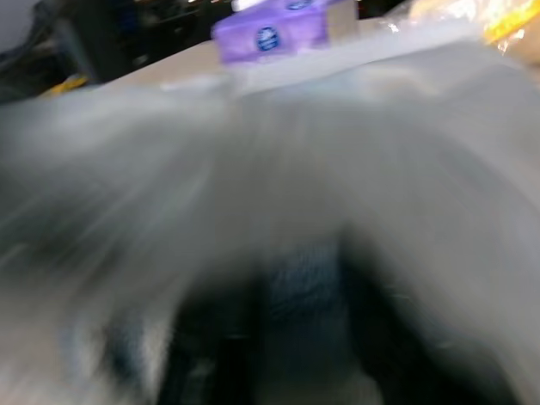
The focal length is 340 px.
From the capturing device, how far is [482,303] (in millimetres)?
80

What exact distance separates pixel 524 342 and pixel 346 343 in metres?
0.037

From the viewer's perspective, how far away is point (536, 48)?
20.3 centimetres

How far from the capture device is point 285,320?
0.084m

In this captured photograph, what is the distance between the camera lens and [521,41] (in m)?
0.203

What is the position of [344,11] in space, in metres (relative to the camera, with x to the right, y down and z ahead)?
(0.065, -0.166, 0.291)

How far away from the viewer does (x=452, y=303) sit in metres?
0.079

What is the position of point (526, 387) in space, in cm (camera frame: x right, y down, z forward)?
(4.8, 3.4, 6.3)

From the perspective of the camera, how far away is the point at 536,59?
0.208m

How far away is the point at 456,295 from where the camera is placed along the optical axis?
0.081 m

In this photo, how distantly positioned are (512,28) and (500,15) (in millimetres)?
11

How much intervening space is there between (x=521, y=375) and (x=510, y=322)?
0.014m

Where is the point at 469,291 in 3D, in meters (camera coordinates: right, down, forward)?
(0.049, 0.022, 0.082)

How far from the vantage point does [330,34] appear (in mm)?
270

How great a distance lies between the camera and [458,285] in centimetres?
8.3
